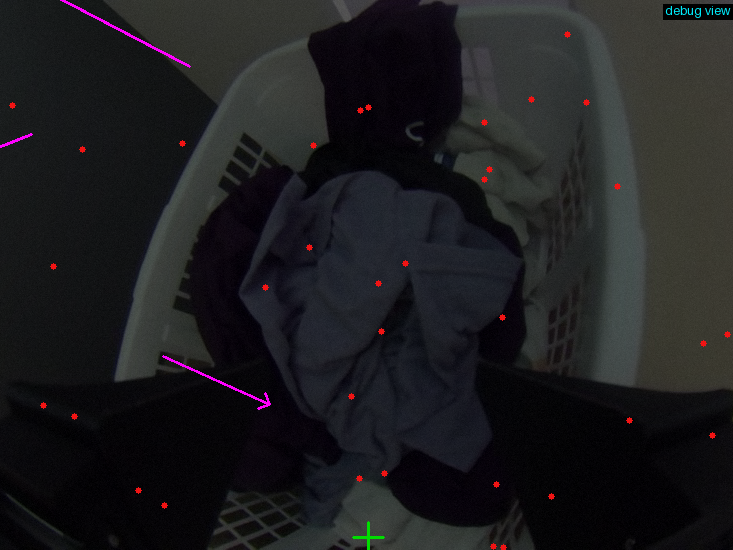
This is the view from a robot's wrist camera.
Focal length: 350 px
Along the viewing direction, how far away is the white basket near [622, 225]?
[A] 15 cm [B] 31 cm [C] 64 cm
A
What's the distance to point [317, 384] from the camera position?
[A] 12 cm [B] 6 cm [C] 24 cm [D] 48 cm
C
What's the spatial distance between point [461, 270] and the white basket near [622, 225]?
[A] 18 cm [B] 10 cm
B
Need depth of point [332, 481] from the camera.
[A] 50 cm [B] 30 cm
B
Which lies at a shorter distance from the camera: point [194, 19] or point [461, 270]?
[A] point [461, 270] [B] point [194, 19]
A
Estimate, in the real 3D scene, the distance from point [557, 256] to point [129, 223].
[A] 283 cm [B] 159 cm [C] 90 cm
C
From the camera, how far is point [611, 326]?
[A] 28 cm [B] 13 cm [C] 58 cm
B
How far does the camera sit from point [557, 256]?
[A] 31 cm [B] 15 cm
A
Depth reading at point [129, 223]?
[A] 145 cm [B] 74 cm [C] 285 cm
B
